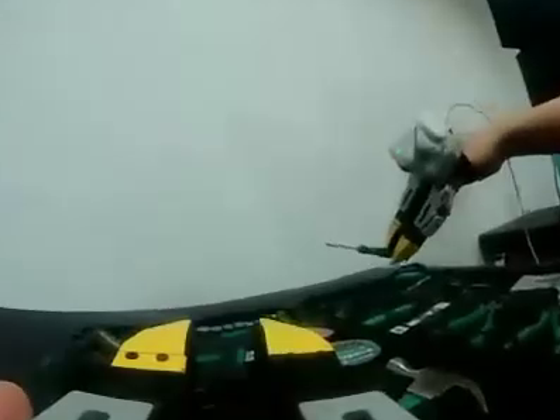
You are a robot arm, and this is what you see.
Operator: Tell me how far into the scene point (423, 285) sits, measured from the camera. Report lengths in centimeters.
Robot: 42.6 cm.
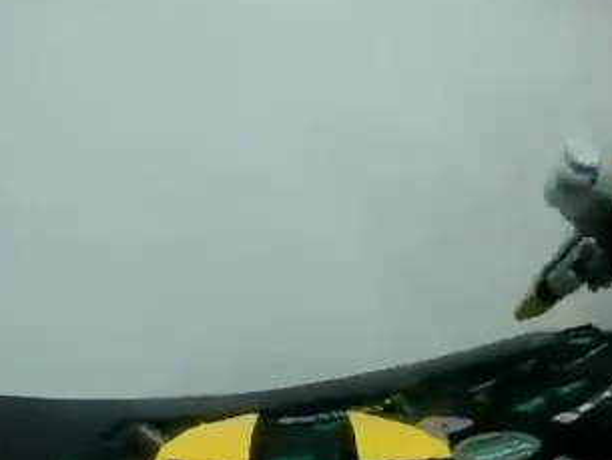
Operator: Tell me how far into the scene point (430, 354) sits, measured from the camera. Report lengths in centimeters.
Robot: 68.7 cm.
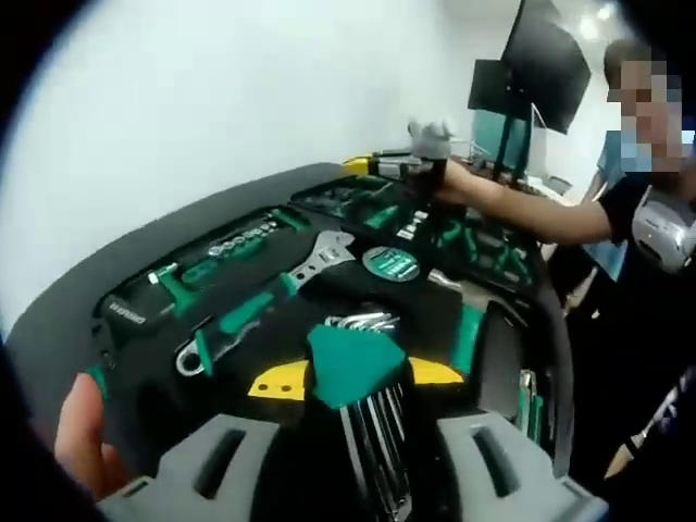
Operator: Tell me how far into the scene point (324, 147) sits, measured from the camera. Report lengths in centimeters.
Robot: 71.4 cm.
